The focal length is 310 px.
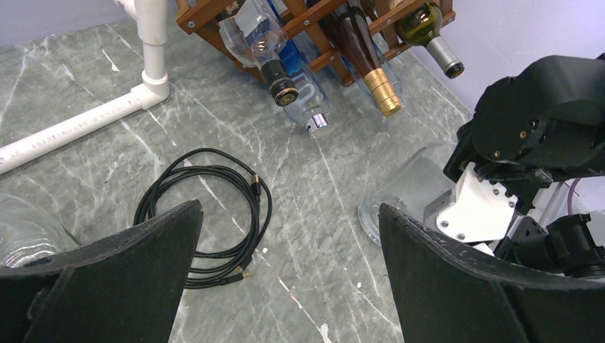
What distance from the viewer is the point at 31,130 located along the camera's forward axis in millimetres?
387

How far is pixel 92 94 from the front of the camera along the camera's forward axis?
1.428 feet

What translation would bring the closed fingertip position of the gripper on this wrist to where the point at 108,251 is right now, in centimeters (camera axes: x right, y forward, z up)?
(-4.7, -6.6, -0.4)

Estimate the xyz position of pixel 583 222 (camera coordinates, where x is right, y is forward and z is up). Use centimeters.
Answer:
(40.2, 43.4, -7.0)

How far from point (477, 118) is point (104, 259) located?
0.793 ft

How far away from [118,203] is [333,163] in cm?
31.7

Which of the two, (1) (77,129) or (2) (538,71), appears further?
(1) (77,129)

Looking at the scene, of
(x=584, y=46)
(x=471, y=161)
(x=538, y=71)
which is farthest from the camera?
(x=584, y=46)

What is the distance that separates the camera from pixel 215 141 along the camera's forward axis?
46.4 cm

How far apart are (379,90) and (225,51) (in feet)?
0.708

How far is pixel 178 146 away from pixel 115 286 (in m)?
0.389

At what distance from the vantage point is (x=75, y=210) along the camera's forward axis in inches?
14.25

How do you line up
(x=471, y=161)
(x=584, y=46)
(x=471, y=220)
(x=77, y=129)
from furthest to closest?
(x=584, y=46) > (x=77, y=129) > (x=471, y=161) > (x=471, y=220)

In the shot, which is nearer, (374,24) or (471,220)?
(471,220)

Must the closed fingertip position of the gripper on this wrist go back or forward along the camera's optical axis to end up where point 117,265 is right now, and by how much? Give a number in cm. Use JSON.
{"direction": "back", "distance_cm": 6.8}

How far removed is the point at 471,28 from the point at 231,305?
733 millimetres

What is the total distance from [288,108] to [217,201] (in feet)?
0.542

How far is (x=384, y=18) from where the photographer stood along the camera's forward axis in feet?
1.575

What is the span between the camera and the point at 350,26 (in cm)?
44.1

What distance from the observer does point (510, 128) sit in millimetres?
201

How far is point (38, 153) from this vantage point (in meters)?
0.363

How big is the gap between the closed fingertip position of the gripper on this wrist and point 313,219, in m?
0.313

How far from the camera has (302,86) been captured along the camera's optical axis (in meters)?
0.439

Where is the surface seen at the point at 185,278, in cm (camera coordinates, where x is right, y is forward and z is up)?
(-4.9, 13.0, -4.4)

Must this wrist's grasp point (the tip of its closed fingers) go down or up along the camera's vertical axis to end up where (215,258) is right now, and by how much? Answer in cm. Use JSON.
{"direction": "down", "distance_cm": 8.9}

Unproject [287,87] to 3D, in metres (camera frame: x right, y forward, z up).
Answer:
(-0.016, 0.347, 0.097)

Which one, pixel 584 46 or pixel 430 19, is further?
pixel 584 46
